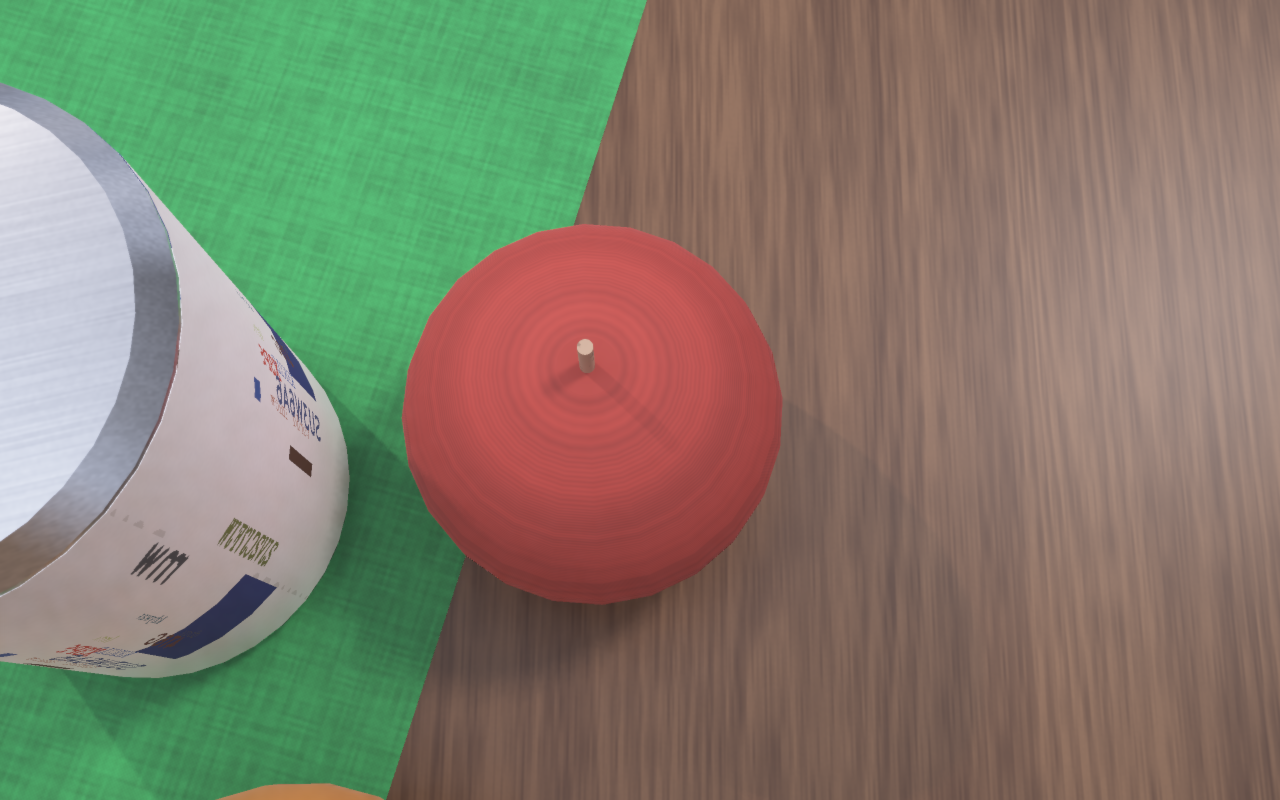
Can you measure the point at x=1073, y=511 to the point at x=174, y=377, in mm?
181 millimetres

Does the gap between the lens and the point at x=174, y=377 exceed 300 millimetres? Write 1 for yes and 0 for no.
0

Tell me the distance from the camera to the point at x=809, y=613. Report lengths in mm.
260 millimetres

